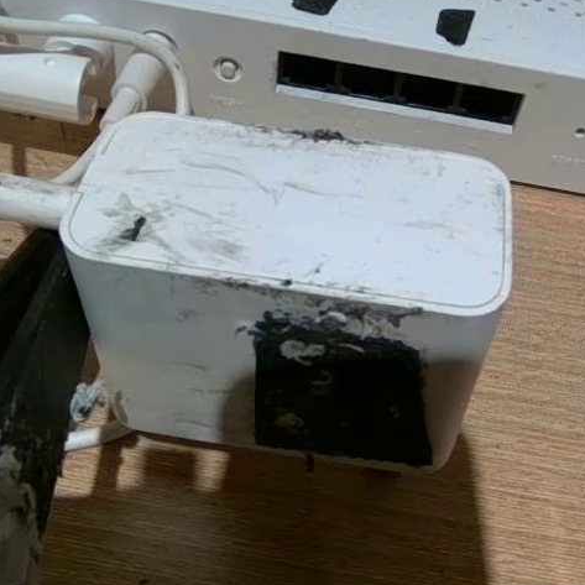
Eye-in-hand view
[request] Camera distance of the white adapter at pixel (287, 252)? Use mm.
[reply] 92
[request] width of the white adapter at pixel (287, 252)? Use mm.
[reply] 50
